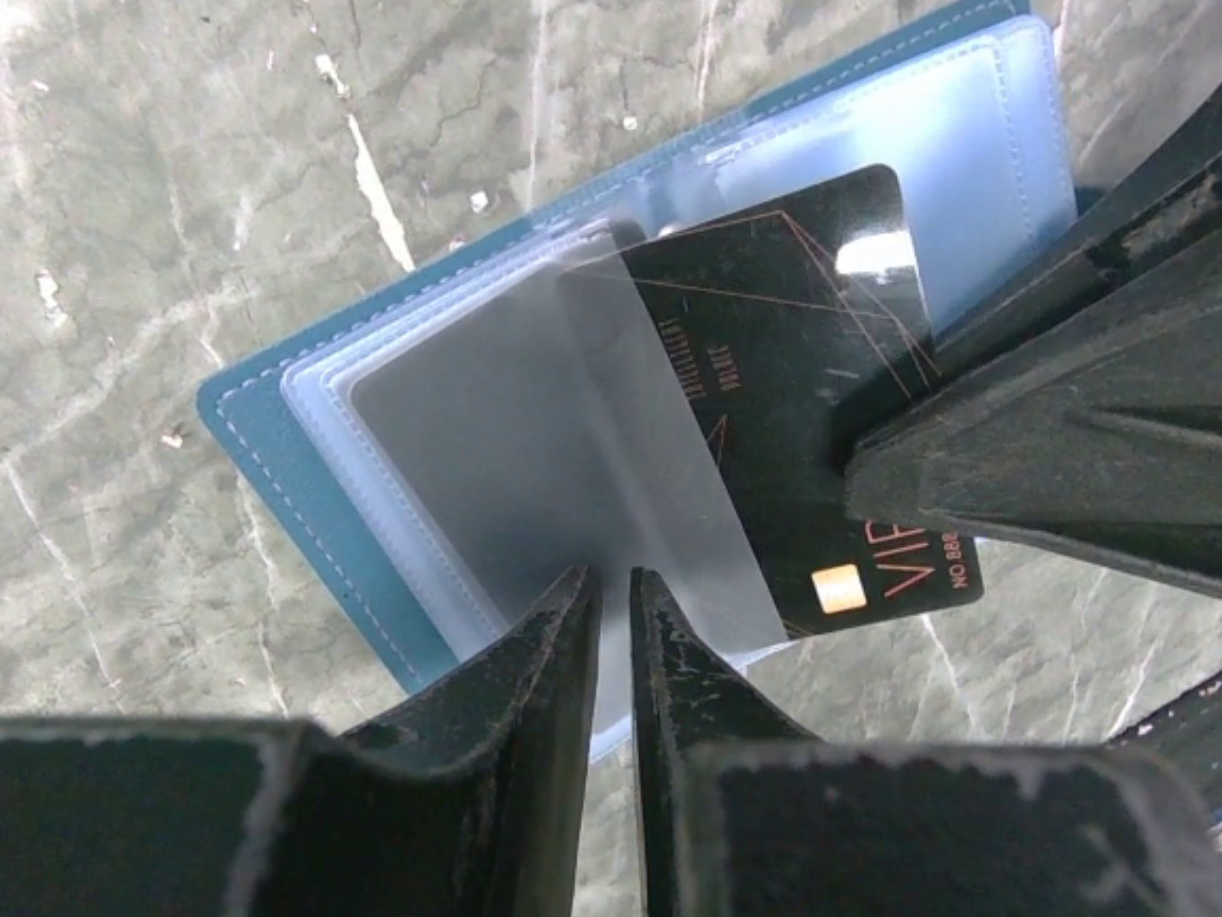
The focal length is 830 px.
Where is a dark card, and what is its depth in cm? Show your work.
Pixel: (786, 306)
Opposite edges: (708, 445), (935, 380)
Size in the image = √((935 - 708)² + (445 - 380)²) = 236 px
True size ≈ 3.9 cm
Depth = focal length × true size / size in the image = 830 × 3.9 / 236 = 13.7 cm
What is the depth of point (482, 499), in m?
0.140
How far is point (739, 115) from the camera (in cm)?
14.3
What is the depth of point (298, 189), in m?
0.125
